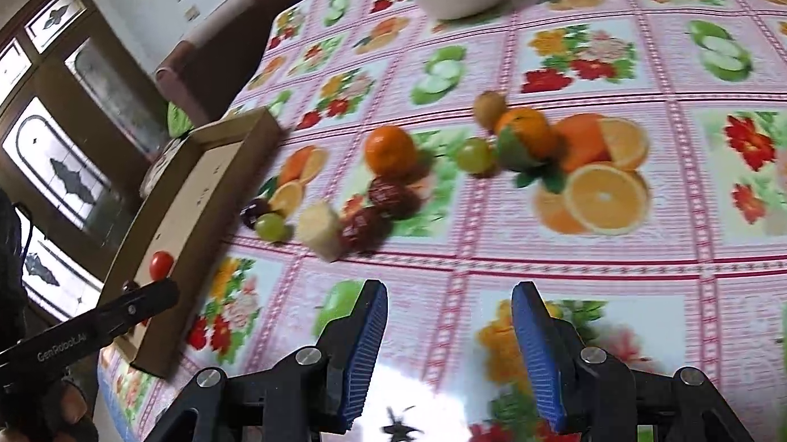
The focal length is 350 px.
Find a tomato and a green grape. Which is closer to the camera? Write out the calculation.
Tomato: pixel (160, 263), depth ≈ 25.4 cm
Green grape: pixel (475, 158), depth ≈ 20.5 cm
Depths: 20.5 < 25.4
Closer: green grape
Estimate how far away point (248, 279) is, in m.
0.237
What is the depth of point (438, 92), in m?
0.288
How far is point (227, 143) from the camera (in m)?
0.406
